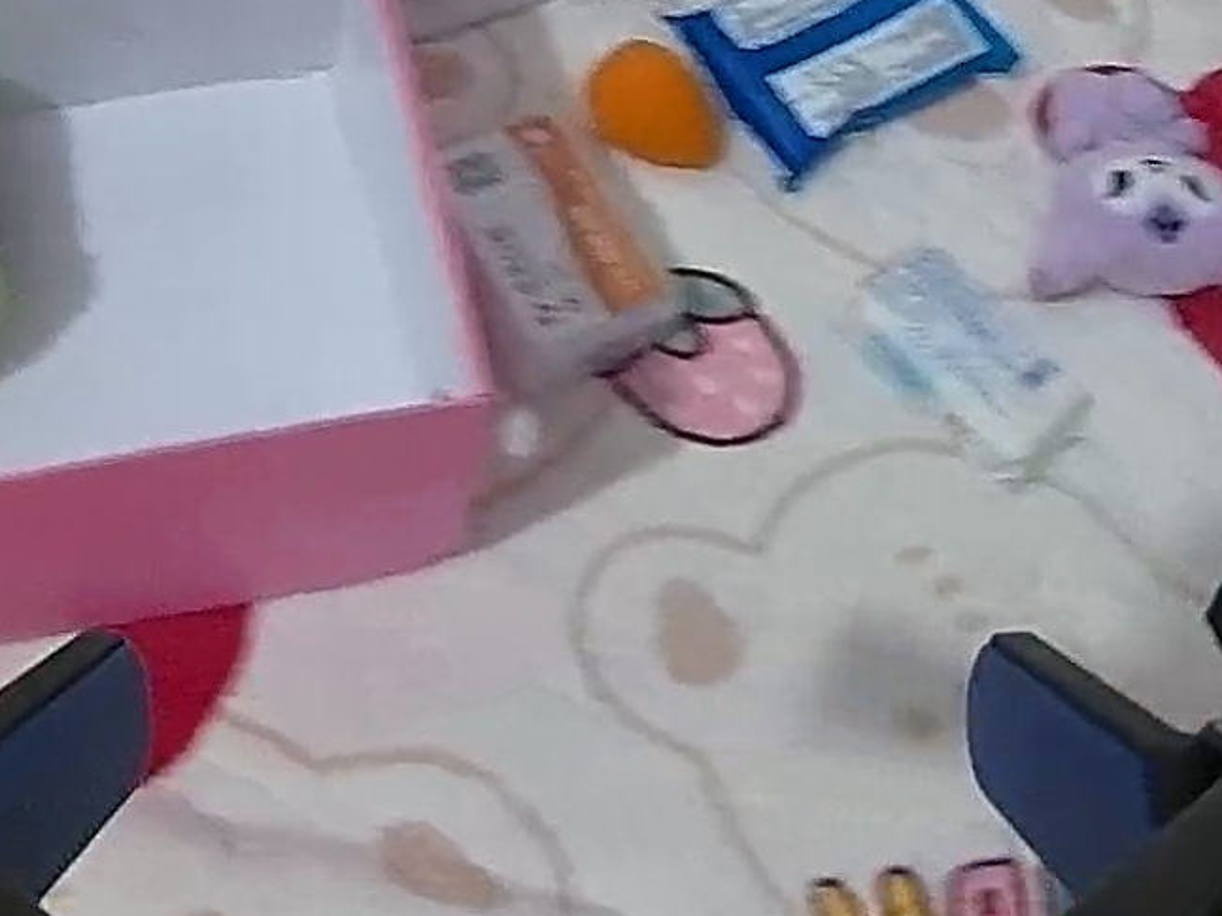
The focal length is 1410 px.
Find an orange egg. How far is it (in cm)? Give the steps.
Position in the image: (656, 106)
Opposite edges: (615, 45), (684, 171)
Size in the image = √((684 - 615)² + (171 - 45)²) = 144 px
Real size ≈ 5.3 cm
Distance from the camera = focal length × real size / size in the image = 1410 × 5.3 / 144 = 51.9 cm
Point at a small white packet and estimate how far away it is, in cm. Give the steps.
Position in the image: (973, 357)
Opposite edges: (873, 275), (1061, 449)
Size in the image = √((1061 - 873)² + (449 - 275)²) = 256 px
Real size ≈ 9.0 cm
Distance from the camera = focal length × real size / size in the image = 1410 × 9.0 / 256 = 49.6 cm
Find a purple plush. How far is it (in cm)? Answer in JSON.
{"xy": [1143, 197], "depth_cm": 49.3}
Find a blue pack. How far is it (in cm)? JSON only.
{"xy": [841, 46], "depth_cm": 53.8}
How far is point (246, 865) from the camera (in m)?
0.37
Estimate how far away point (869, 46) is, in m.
0.54
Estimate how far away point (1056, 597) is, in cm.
44.2
